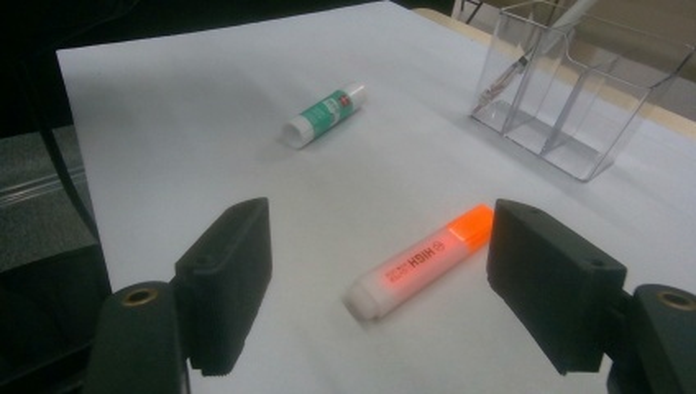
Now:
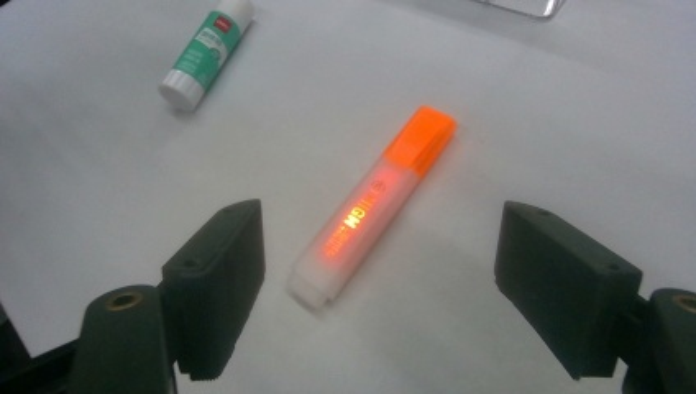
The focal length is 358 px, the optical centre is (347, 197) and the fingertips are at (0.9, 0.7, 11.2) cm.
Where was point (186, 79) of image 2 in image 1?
[306, 125]
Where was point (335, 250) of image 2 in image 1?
[395, 278]
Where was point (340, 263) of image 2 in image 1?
[397, 289]
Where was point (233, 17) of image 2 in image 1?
[352, 99]
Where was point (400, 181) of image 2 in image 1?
[456, 248]
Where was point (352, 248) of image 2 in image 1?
[408, 282]
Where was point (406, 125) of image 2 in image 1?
[467, 212]
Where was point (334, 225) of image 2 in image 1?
[398, 260]
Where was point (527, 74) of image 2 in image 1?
[563, 212]
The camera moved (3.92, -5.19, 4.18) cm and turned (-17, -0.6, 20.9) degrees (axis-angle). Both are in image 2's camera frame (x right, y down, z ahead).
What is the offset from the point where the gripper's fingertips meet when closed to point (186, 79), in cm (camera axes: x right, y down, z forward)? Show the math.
In image 1: (306, 125)
Lens distortion: small
Corrected for the turn = (306, 125) rotated by (17, 0.6, -20.9) degrees = (260, 28)
Shift in x = 260 - 186 = 74 px
Pixels from centre = 260 - 347 = -87 px
Depth = (focal length * move right - pixels from centre * move ahead) / shift = (358 * 3.92 - (-87) * 4.18) / 74 = (1403.36 - (-363.66)) / 74 = 1767.02 / 74 = 23.9 cm
Right of the camera = (x - centre x) * depth / focal length = (186 - 347) * 23.9 / 358 = -10.7 cm
Down from the camera = (y - centre y) * depth / focal length = (79 - 197) * 23.9 / 358 = -7.9 cm
Offset = (right, down, depth) - fingertips = (-10.7, -7.9, 23.9) - (0.9, 0.7, 11.2) = (-11.6, -8.6, 12.7) cm
Between the fingers? no
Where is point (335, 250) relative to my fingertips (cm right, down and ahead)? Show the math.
In image 1: (395, 278)
Lens distortion: small
Corrected for the turn = (395, 278) rotated by (17, 0.6, -20.9) degrees = (404, 150)
Shift in y = 150 - 250 = -100 px
Pixels from centre = 150 - 197 = -47 px
Depth = (focal length * move down - pixels from centre * move ahead) / shift = (358 * (-5.19) - (-47) * 4.18) / (-100) = (-1858.02 - (-196.46)) / (-100) = -1661.56 / (-100) = 16.6 cm
Right of the camera = (x - centre x) * depth / focal length = (335 - 347) * 16.6 / 358 = -0.6 cm
Down from the camera = (y - centre y) * depth / focal length = (250 - 197) * 16.6 / 358 = 2.5 cm
Offset = (right, down, depth) - fingertips = (-0.6, 2.5, 16.6) - (0.9, 0.7, 11.2) = (-1.5, 1.8, 5.4) cm
Between the fingers? no
